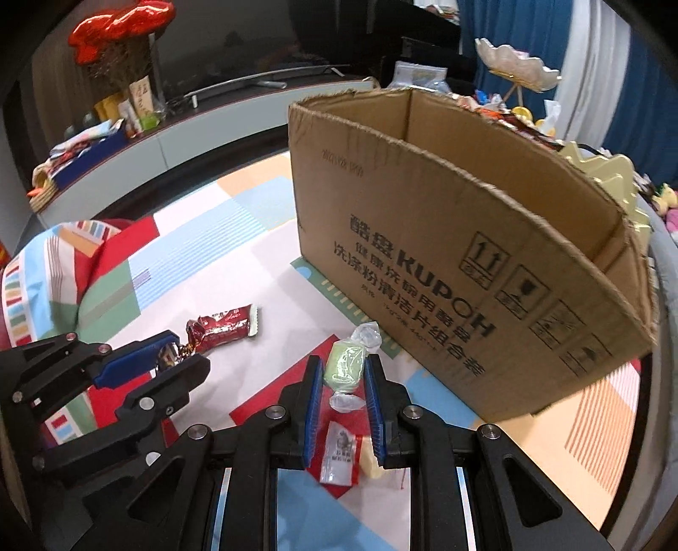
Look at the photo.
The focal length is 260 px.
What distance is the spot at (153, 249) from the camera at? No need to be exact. 26 cm from the camera.
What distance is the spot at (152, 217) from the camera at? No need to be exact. 30 cm from the camera.
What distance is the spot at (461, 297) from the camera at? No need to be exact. 12 cm from the camera.
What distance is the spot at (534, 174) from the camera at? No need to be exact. 16 cm from the camera.
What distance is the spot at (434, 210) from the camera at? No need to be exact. 10 cm from the camera.
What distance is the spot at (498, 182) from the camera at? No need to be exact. 19 cm from the camera.
